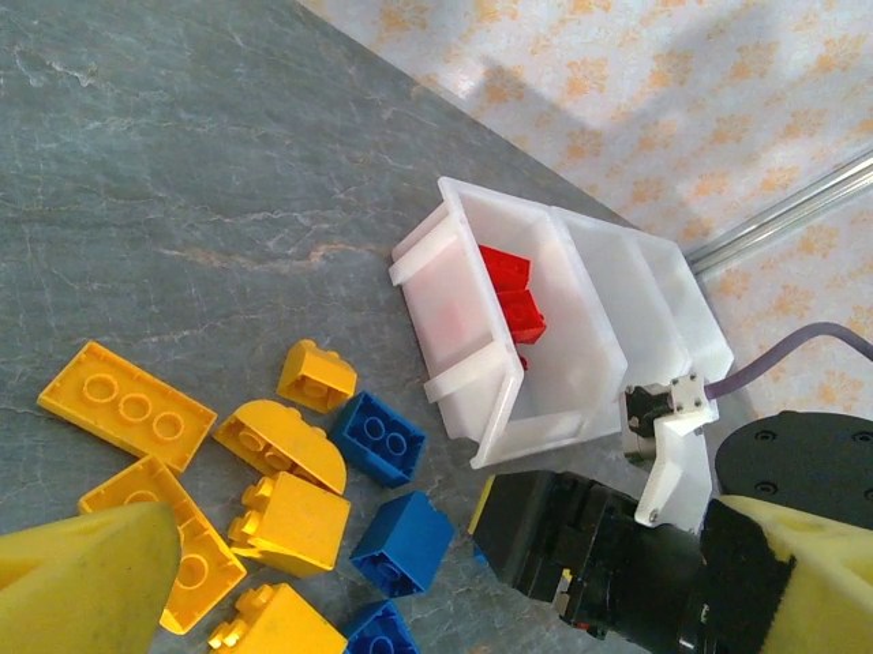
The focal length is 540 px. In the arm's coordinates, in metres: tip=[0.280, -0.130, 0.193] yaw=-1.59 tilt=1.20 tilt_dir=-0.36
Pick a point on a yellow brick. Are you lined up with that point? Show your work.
Yellow brick: pixel (317, 380)
Where the gripper would land if lowered vertically: (140, 626)
Gap right in the picture ≈ 0.045 m
Gap up in the picture ≈ 0.113 m
Picture right, in the arm's axes = (cos(yaw), sin(yaw)) = (cos(-1.59), sin(-1.59)) = (-0.019, -1.000)
Picture up, in the arm's axes = (-sin(yaw), cos(yaw)) = (1.000, -0.019)
Move = gap right × picture right + gap up × picture up = 0.045 × (-0.019, -1.000) + 0.113 × (1.000, -0.019) = (0.112, -0.047) m
Target = tip + move = (0.280, -0.130) + (0.112, -0.047) = (0.392, -0.177) m
Length of the move = √(0.112² + (-0.047)²) = 0.121 m
Lined up (within 0.02 m)? 0.121 ≥ 0.02, so no
